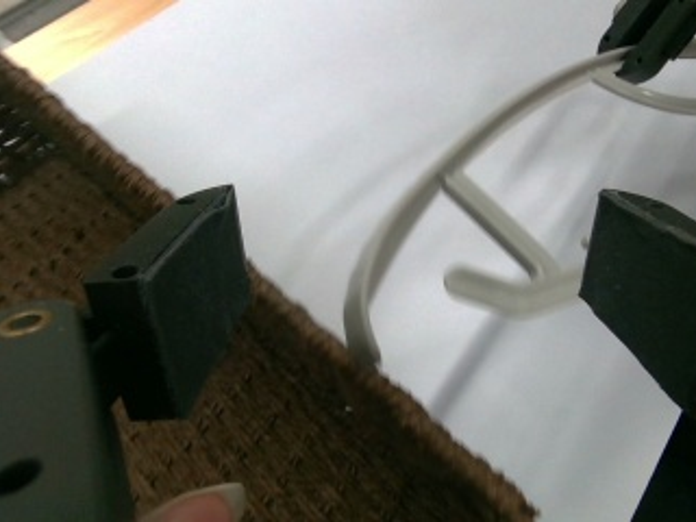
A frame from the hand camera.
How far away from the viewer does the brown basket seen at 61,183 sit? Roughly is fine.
34 cm

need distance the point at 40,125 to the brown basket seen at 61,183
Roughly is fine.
6 cm

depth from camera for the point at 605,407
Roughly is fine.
25 cm

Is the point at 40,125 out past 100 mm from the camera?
yes

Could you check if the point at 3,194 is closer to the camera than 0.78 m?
yes

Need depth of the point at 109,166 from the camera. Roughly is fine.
20 cm

